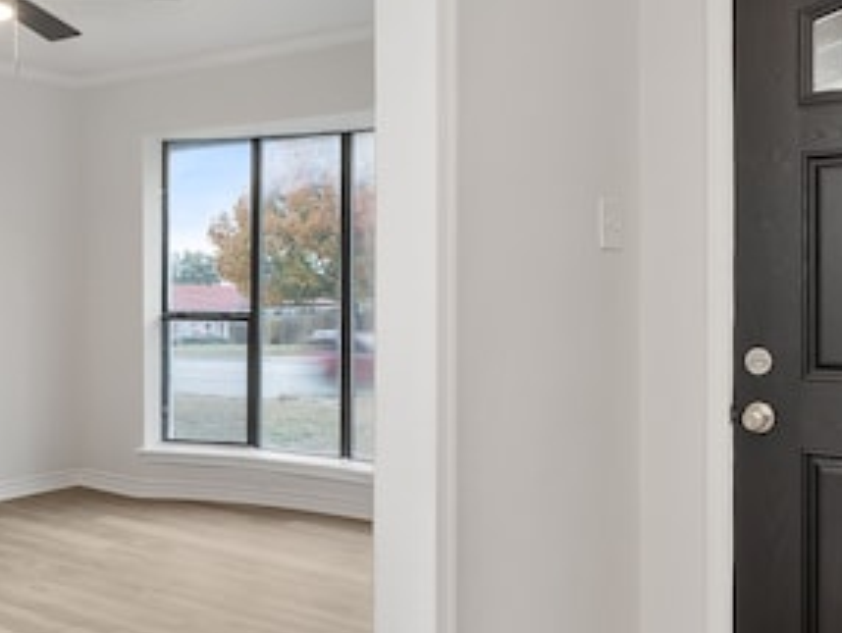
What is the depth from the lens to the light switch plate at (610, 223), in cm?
246.0
